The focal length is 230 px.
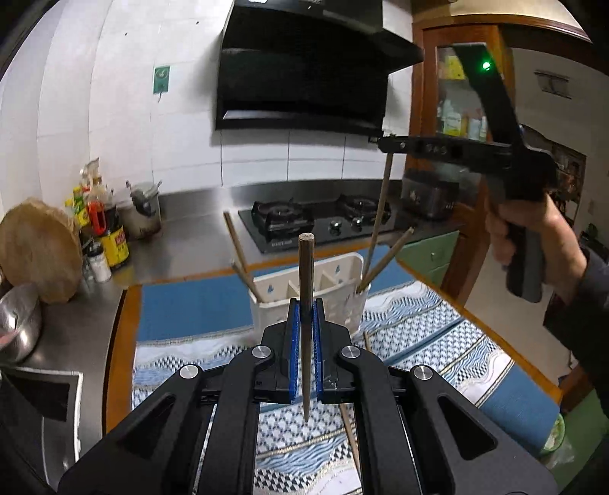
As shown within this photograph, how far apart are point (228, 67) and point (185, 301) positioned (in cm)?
89.1

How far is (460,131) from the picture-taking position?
1.065 m

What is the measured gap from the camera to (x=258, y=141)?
3.279ft

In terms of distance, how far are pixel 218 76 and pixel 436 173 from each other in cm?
134.1

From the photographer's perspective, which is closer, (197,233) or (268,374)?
(268,374)

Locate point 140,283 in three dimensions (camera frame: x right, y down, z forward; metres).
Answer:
(-0.457, 0.103, 0.519)

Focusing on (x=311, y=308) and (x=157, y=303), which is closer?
(x=311, y=308)

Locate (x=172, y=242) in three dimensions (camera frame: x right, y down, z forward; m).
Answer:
(-0.483, -0.013, 0.745)

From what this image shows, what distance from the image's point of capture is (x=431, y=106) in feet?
3.784

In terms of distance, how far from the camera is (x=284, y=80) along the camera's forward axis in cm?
83.4

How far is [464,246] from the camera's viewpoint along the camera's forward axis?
1146 mm

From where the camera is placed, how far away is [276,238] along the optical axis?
0.820m

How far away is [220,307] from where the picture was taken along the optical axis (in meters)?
0.452

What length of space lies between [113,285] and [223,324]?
403mm

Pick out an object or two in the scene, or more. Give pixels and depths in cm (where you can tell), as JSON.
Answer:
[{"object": "patterned blue cloth", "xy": [419, 328], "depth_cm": 41.7}, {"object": "steel bowl", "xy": [15, 324]}, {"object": "gas hob", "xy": [316, 224], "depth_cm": 96.4}, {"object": "white utensil holder", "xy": [343, 293], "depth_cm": 32.9}, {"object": "pot", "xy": [145, 209], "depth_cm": 61.3}, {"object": "wooden chopstick", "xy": [305, 273], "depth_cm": 10.6}]

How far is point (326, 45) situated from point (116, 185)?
1115 mm

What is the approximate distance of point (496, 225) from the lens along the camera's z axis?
0.484 ft

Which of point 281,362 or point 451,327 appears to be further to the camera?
point 451,327
